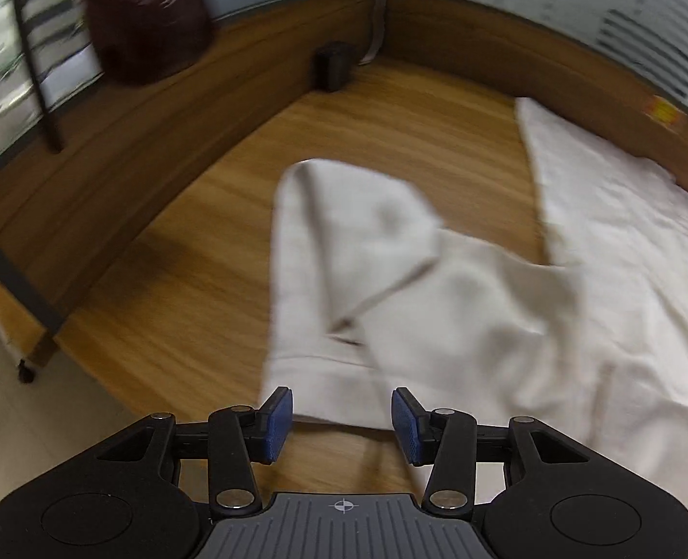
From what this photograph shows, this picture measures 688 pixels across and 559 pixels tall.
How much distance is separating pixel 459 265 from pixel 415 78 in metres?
0.368

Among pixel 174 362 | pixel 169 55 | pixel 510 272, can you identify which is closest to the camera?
pixel 169 55

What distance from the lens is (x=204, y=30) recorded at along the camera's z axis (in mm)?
164

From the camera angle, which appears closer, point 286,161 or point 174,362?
point 174,362

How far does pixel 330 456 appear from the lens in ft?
0.599

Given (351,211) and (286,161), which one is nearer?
(351,211)

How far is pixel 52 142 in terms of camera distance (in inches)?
6.06

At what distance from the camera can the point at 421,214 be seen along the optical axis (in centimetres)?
25.4

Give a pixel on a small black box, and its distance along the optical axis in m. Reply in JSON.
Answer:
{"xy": [335, 67], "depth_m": 0.400}

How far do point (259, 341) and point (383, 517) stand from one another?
0.177 m

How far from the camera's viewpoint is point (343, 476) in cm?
17.6

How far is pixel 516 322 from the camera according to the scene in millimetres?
215

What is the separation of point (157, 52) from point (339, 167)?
0.539 ft

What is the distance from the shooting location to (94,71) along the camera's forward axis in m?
0.169

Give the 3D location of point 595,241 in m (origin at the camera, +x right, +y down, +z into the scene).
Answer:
(0.245, -0.042, 0.293)

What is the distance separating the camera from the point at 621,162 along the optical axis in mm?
398

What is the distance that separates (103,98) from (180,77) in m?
0.073

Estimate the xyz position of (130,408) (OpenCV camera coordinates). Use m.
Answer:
(-0.134, 0.078, 0.189)

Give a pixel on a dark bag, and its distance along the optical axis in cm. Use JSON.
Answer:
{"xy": [146, 22], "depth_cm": 13.8}
